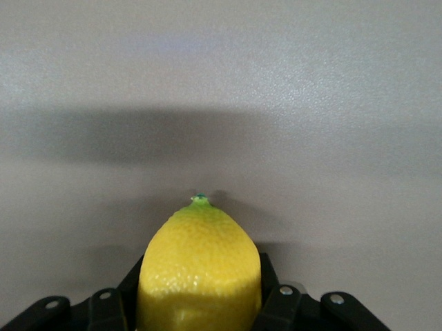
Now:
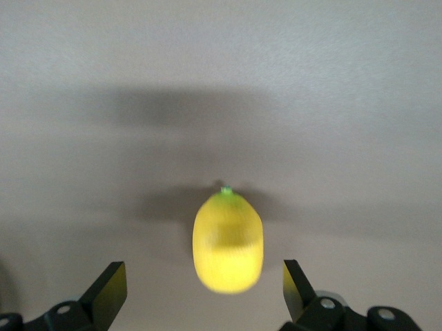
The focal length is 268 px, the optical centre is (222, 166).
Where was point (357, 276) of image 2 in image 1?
out of view
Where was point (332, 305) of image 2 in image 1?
on the gripper
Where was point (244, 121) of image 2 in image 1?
[234, 102]
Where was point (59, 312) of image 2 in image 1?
on the gripper
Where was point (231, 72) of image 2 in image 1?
[212, 19]
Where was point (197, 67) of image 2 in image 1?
[157, 12]
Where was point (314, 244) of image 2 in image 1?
hidden
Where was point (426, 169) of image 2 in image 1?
out of view
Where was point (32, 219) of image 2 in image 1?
out of view
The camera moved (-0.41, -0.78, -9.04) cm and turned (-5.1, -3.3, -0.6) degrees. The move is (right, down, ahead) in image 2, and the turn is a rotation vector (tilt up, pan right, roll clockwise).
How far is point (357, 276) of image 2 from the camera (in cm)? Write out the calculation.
Same point in image 1: out of view, so can't triangulate
Depth ≈ 25.7 cm
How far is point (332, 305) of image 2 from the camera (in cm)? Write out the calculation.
Same point in image 1: it moves with the camera, so can't triangulate
Depth ≈ 10.1 cm
